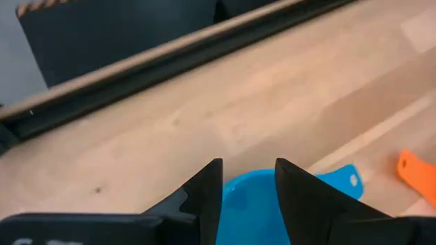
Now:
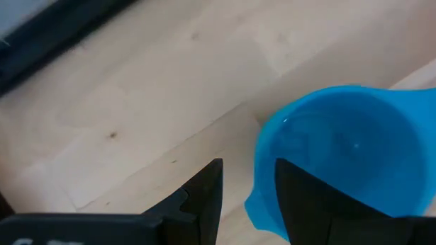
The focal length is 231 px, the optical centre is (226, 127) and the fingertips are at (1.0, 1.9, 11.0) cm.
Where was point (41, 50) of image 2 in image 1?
[55, 120]
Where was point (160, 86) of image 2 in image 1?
[143, 155]
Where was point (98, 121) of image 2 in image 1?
[87, 177]
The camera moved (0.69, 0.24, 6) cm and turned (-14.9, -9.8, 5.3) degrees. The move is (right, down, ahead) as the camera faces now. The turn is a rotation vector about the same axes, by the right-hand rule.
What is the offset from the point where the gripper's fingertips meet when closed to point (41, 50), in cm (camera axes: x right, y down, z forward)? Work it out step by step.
Match in image 1: (55, 120)
Lens distortion: small
Without the rotation = (55, 120) rotated by (14.9, 9.8, -5.3) degrees = (103, 75)
Parallax in x = 103 - 41 = 62 px
Pixels from centre = 103 - 226 = -123 px
Depth = (focal length · move right - pixels from centre · move ahead) / parallax = (231 · 0.69 - (-123) · 6) / 62 = (159.39 - (-738)) / 62 = 897.39 / 62 = 14.5 cm
Right of the camera ≈ -11.8 cm
Down from the camera ≈ -4.9 cm
Offset = (right, down, depth) - fingertips = (-11.8, -4.9, 14.5) - (1.0, 1.9, 11.0) = (-12.8, -6.8, 3.5) cm
Would the fingertips close on that exact spot? no
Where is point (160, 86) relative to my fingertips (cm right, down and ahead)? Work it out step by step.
Match in image 1: (143, 155)
Lens distortion: small
Without the rotation = (143, 155) rotated by (14.9, 9.8, -5.3) degrees = (186, 100)
Parallax in x = 186 - 160 = 26 px
Pixels from centre = 186 - 226 = -40 px
Depth = (focal length · move right - pixels from centre · move ahead) / parallax = (231 · 0.69 - (-40) · 6) / 26 = (159.39 - (-240)) / 26 = 399.39 / 26 = 15.4 cm
Right of the camera = (x - centre x) · depth / focal length = (160 - 226) · 15.4 / 231 = -4.4 cm
Down from the camera = (y - centre y) · depth / focal length = (86 - 127) · 15.4 / 231 = -2.7 cm
Offset = (right, down, depth) - fingertips = (-4.4, -2.7, 15.4) - (1.0, 1.9, 11.0) = (-5.4, -4.6, 4.4) cm
Would the fingertips close on that exact spot? no
